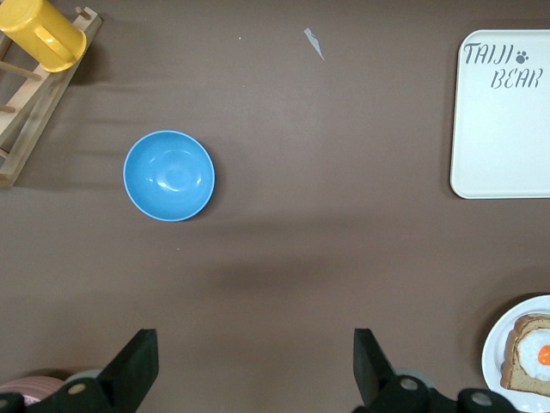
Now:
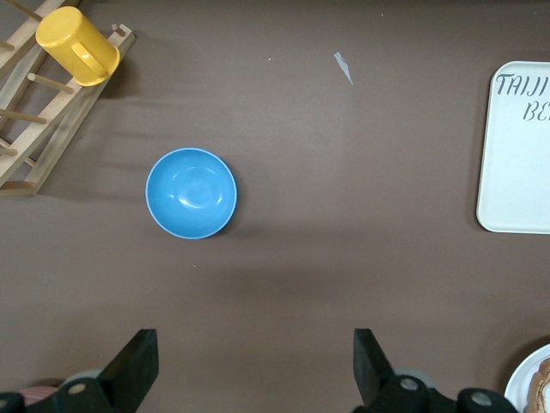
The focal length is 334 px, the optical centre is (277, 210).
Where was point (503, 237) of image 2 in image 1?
[477, 204]
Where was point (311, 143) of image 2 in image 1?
[286, 120]
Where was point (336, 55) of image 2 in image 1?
[306, 31]
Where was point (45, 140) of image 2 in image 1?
[16, 130]
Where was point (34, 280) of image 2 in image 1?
[18, 272]
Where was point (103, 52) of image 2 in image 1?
[68, 36]
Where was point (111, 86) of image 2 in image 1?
[80, 72]
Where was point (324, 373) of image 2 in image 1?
[312, 346]
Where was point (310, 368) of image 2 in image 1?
[298, 341]
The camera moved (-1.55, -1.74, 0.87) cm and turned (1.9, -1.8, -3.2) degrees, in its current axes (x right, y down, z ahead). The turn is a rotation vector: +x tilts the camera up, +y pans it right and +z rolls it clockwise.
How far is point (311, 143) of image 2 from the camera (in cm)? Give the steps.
In image 1: (286, 120)
Lens distortion: small
Without the rotation = (286, 120) rotated by (-1.9, 1.8, 3.2) degrees = (301, 133)
Disparity in x = 301 − 311 = -10 px
Pixels from centre = 301 − 277 = 24 px
Depth = (focal length × move right − pixels from centre × move ahead) / disparity = (334 × (-1.55) − 24 × 0.87) / (-10) = (-517.7 − 20.88) / (-10) = -538.58 / (-10) = 53.9 cm
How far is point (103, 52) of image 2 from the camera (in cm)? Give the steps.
In image 1: (68, 36)
Lens distortion: small
Without the rotation = (68, 36) rotated by (-1.9, 1.8, 3.2) degrees = (95, 42)
Disparity in y = 42 − 52 = -10 px
Pixels from centre = 42 − 210 = -168 px
Depth = (focal length × move down − pixels from centre × move ahead) / disparity = (334 × (-1.74) − (-168) × 0.87) / (-10) = (-581.16 − (-146.16)) / (-10) = -435 / (-10) = 43.5 cm
